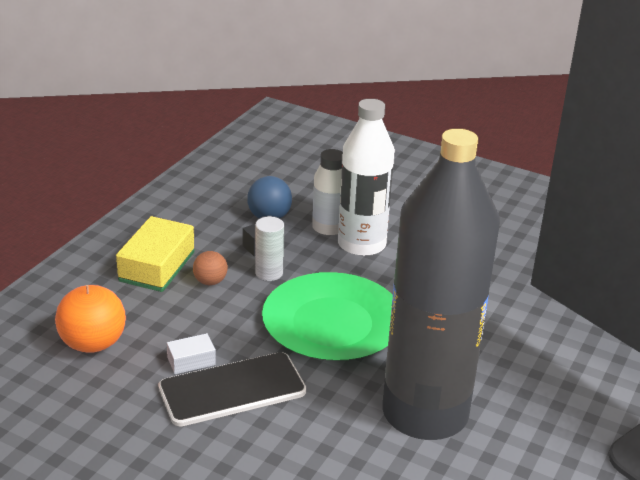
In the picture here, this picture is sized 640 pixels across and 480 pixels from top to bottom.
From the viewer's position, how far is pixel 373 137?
121.2 centimetres

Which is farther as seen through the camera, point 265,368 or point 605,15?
point 265,368

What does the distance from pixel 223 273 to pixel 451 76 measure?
9.131 ft

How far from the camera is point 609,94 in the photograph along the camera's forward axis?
96.3 cm

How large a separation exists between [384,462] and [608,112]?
0.388 meters

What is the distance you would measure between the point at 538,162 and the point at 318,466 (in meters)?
2.517

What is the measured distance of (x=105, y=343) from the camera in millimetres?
1098

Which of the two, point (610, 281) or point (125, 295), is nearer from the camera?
point (610, 281)

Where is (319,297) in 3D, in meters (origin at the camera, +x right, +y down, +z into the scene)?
(-0.001, 0.066, 1.208)

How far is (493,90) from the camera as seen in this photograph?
379.6 cm

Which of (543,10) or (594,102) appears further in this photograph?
(543,10)

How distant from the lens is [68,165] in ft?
10.651

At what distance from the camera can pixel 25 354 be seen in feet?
3.657

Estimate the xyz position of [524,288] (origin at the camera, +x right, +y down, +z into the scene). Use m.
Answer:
(0.241, 0.057, 1.246)

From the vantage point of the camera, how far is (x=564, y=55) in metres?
3.889

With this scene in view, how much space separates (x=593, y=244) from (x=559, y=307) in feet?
0.631

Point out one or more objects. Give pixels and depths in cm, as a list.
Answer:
- ball (269, 197): 130.8 cm
- bottle (440, 294): 93.4 cm

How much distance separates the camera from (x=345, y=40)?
370.4 centimetres
